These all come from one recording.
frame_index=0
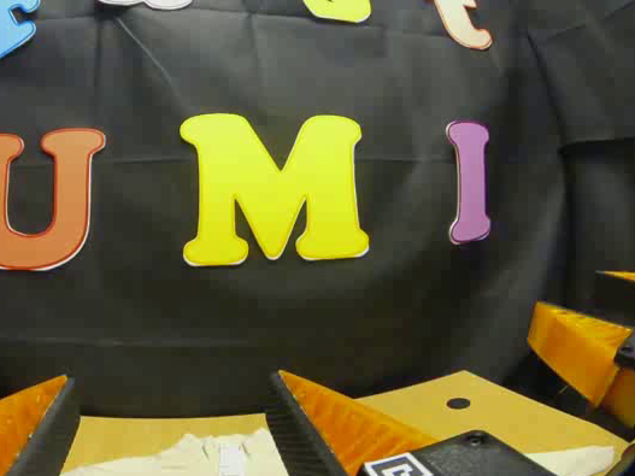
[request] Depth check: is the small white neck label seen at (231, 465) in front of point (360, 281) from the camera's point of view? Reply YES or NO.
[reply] YES
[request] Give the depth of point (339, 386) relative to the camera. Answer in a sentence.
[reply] That's 30.2 inches.
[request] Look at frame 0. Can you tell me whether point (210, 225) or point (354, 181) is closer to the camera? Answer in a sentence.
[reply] The nearer one is point (210, 225).
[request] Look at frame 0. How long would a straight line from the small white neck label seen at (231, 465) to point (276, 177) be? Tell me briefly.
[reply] ~21.7 inches
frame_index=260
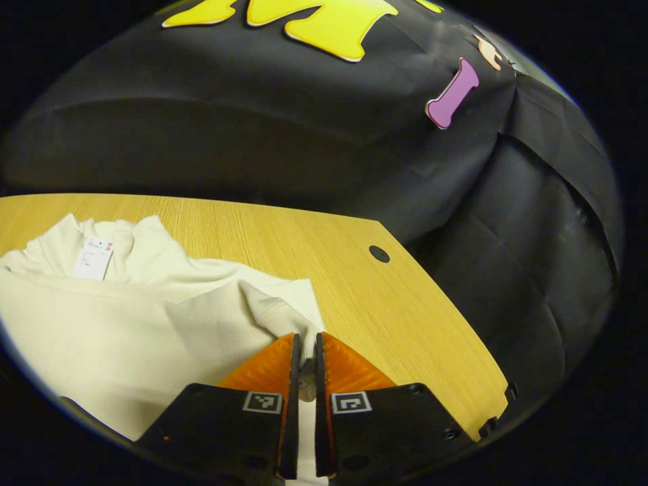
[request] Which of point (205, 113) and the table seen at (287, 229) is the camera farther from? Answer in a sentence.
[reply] That's the table seen at (287, 229).
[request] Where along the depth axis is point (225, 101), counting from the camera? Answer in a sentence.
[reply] I'd estimate 9.0 inches.
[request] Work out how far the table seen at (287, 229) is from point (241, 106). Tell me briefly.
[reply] Just about 9.7 inches.
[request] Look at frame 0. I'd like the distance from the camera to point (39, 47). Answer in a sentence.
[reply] The camera is 20.7 inches from point (39, 47).
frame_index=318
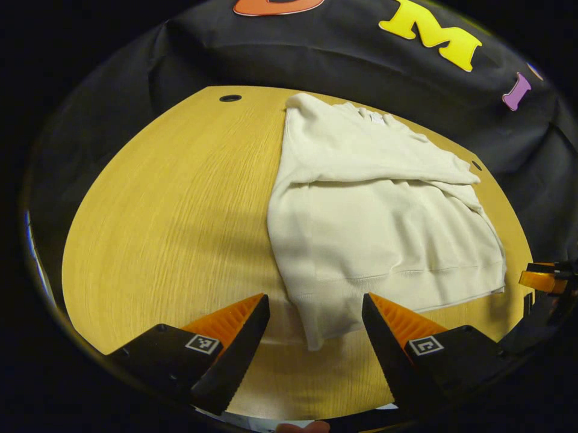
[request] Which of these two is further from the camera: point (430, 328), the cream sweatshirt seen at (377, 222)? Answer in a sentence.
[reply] The farther one is the cream sweatshirt seen at (377, 222).
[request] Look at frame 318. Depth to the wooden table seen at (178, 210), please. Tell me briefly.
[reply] Roughly 7.3 inches.
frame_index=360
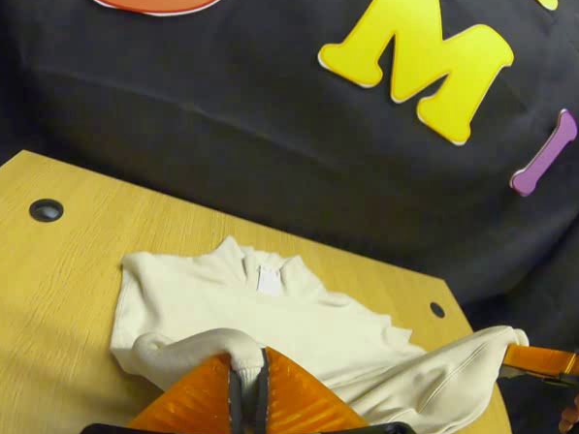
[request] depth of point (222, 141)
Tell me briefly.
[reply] About 18.7 inches.
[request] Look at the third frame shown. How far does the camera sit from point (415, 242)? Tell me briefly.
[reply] Depth: 6.8 inches.
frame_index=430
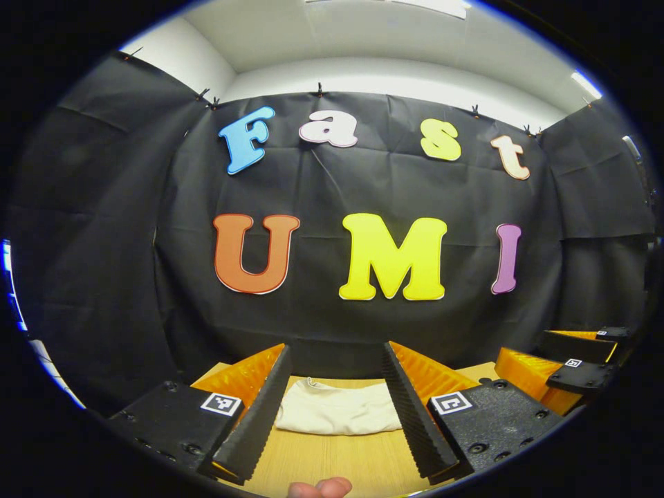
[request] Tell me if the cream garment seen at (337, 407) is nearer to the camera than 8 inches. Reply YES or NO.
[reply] NO
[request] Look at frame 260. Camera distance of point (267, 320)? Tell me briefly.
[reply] Maybe 6.3 inches.
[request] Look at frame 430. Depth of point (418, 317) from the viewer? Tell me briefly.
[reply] Depth: 24.5 inches.
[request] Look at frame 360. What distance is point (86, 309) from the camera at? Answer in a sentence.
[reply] That's 12.6 inches.
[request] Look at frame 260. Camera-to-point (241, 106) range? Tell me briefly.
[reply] 9.8 inches, roughly.
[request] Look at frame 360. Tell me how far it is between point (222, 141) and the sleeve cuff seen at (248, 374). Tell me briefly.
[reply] Close to 16.9 inches.
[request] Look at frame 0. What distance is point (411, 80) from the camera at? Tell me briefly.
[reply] Maybe 32.5 inches.
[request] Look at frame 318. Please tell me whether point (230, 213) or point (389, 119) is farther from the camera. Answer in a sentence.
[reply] That's point (389, 119).
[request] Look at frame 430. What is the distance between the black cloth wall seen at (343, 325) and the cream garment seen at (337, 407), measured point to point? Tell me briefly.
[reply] Around 11.8 inches.
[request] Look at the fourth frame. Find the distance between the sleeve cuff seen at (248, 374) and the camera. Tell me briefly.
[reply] 4.4 inches from the camera.
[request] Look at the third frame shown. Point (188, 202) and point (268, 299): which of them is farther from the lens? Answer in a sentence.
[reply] Point (188, 202), it's more distant.
